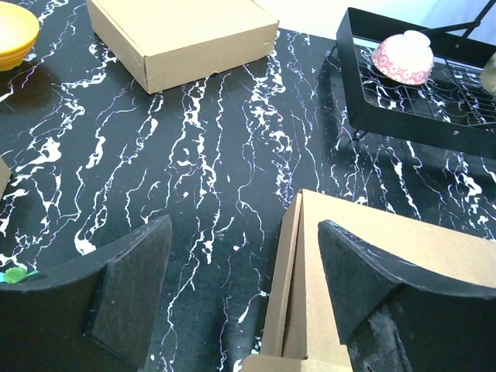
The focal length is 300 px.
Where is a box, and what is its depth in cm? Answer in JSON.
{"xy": [171, 44], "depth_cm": 42.7}
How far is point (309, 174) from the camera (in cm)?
42.1
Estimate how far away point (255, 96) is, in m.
0.493
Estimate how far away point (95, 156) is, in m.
0.374
